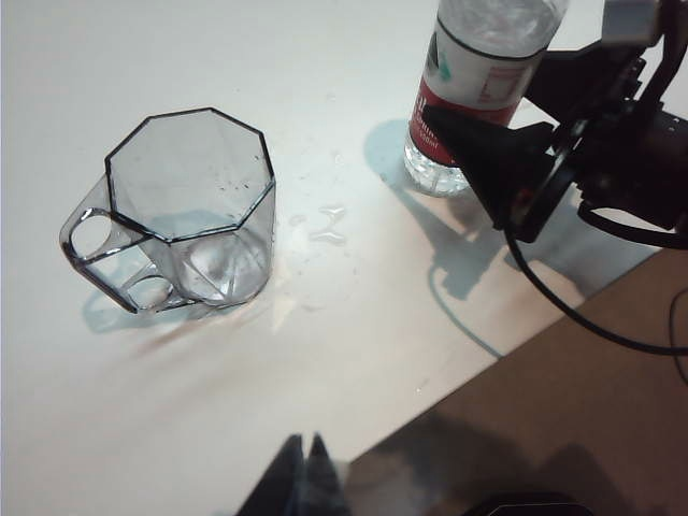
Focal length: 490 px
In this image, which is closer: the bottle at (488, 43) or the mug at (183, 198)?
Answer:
the bottle
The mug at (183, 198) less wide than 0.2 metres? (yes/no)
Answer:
yes
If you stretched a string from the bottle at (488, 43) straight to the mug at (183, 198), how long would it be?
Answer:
20.0 centimetres
